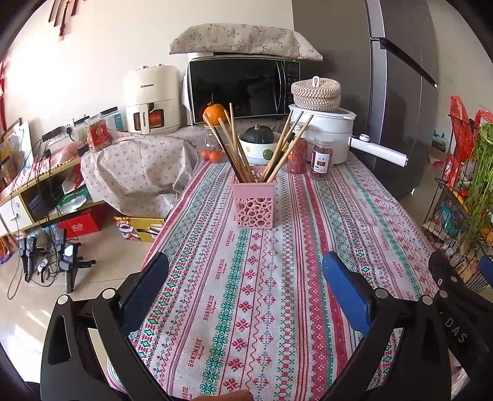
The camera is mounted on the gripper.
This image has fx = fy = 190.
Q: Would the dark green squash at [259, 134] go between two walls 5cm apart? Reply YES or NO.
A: NO
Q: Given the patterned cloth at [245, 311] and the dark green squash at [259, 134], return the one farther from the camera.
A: dark green squash
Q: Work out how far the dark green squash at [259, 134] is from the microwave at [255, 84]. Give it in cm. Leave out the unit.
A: 25.5
